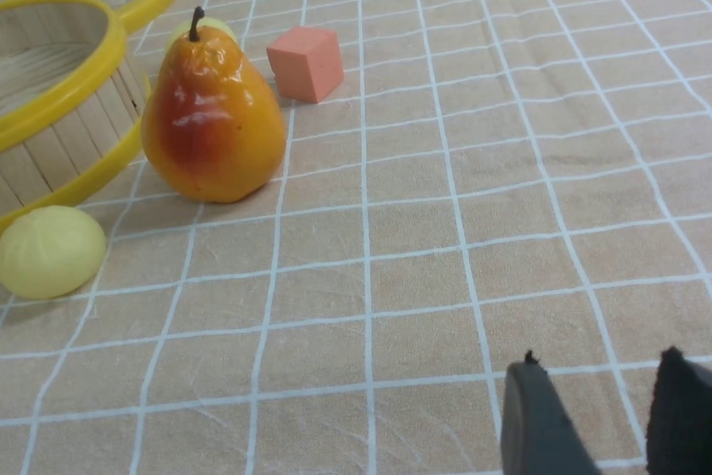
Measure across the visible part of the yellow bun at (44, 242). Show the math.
Physical size ≈ 4.5 cm
Endpoints: (29, 212), (69, 292)
Apparent size = √((69 − 29)² + (292 − 212)²) = 89 px
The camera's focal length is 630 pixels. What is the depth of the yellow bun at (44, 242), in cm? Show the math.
Distance = focal length × physical size / apparent size = 630 × 4.5 / 89 = 31.9 cm
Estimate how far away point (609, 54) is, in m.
0.401
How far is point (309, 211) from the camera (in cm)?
34.6
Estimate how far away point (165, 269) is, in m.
0.333
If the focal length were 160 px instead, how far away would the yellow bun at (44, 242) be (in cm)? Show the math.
Distance = focal length × physical size / apparent size = 160 × 4.5 / 89 = 8.1 cm
